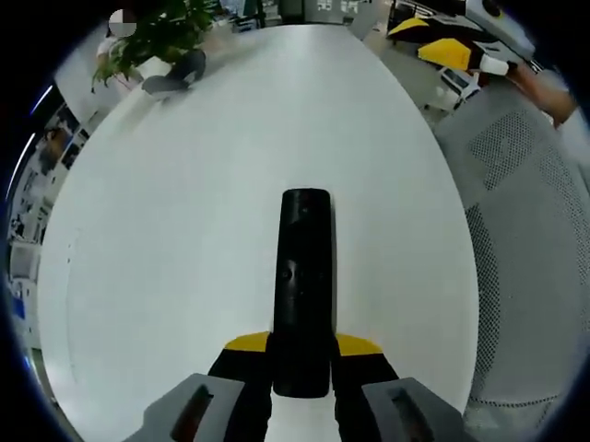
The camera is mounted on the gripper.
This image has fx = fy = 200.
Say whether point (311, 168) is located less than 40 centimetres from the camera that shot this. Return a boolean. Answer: True
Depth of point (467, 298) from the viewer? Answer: 12.5 centimetres
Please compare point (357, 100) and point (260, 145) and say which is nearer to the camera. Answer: Point (260, 145)
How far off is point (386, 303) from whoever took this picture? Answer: 12.9 centimetres
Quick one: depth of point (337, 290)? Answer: 13.4 centimetres
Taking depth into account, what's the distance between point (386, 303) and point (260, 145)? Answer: 19.0 centimetres
